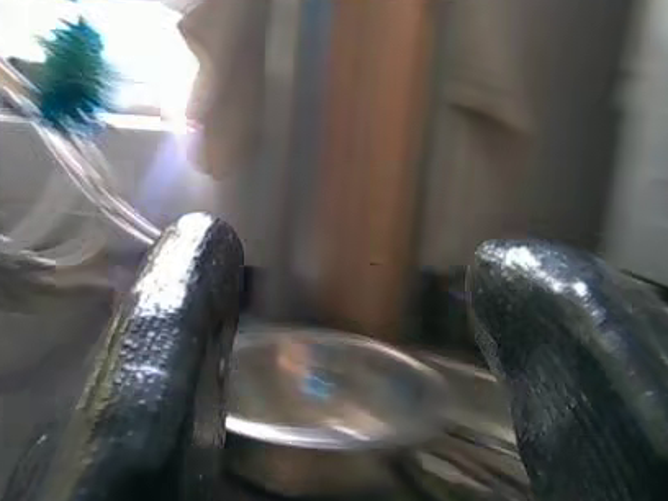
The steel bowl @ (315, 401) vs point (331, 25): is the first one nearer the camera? Yes
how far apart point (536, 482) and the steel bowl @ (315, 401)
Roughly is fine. About 26 cm
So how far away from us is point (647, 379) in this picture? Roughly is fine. About 7 cm
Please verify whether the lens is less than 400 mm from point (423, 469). Yes
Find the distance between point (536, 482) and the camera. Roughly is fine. About 8 cm
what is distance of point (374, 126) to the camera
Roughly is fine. About 41 cm
